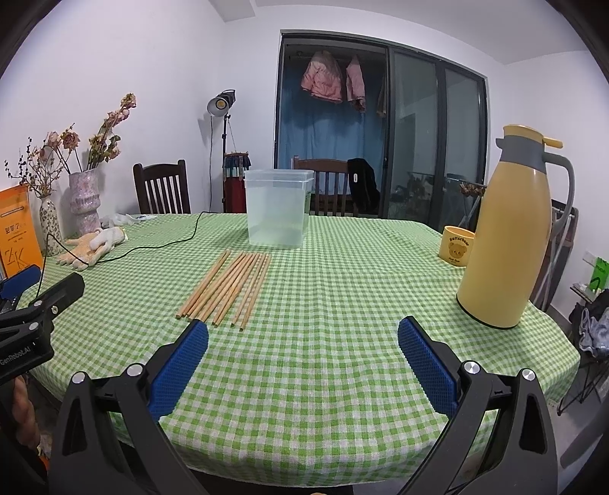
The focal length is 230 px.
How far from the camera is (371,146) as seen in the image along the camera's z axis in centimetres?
295.0

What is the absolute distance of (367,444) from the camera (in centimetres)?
13.9

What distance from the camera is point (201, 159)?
5.730 feet

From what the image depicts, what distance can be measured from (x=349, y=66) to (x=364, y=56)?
27.6 centimetres

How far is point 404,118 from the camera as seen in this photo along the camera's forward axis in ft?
6.18

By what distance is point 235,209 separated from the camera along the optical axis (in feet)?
6.17

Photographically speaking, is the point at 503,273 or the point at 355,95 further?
the point at 355,95

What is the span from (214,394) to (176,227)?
2.097 feet

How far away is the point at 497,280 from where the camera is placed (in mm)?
254

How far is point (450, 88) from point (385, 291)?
2640mm

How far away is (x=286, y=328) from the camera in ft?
0.95

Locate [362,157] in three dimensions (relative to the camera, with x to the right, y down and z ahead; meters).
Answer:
(0.850, -1.356, 3.071)

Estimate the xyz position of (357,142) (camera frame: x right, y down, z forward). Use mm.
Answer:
(783, -1541, 2990)

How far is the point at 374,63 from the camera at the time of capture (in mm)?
2133

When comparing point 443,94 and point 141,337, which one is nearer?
point 141,337

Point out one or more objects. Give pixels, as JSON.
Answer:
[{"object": "yellow thermos", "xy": [511, 236]}]

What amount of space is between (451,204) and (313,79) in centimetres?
209.1

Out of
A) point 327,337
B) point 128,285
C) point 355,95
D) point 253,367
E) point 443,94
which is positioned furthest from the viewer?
point 355,95
